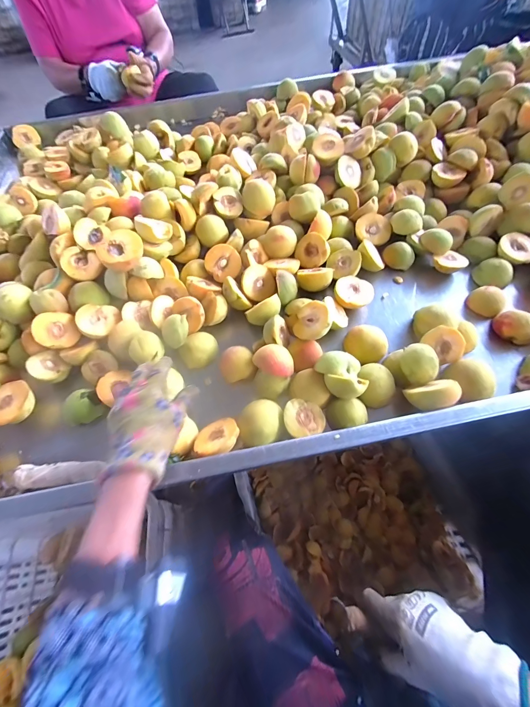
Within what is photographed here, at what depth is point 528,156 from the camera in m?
0.613

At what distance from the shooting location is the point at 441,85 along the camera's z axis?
29.87 inches

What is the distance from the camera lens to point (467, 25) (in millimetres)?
1117

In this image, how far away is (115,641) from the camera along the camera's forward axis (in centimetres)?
22.3

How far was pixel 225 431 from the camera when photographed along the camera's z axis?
0.396 metres

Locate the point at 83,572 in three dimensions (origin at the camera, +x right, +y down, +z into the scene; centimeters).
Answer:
(-14.9, 18.0, 24.5)

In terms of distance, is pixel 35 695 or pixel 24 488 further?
pixel 24 488

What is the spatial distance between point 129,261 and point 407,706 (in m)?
0.674

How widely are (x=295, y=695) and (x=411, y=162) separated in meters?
0.874

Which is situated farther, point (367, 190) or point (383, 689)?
point (367, 190)

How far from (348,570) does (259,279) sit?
20.15 inches

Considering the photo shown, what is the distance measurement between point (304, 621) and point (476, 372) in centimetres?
37.8

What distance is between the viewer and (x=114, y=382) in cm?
44.7

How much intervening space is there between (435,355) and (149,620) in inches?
17.02

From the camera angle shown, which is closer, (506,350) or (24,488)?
(24,488)

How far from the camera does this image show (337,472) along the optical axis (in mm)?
564

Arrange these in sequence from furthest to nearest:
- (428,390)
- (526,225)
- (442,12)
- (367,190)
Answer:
(442,12)
(367,190)
(526,225)
(428,390)

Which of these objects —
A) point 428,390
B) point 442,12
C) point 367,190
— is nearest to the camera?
point 428,390

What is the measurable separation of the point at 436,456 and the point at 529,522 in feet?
0.523

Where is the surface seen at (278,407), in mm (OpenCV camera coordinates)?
(19, 75, 416)

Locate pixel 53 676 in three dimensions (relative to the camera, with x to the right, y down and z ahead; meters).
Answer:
(-0.144, 0.219, 0.203)

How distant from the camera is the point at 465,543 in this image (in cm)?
50.4

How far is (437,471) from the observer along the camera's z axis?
52.0 cm
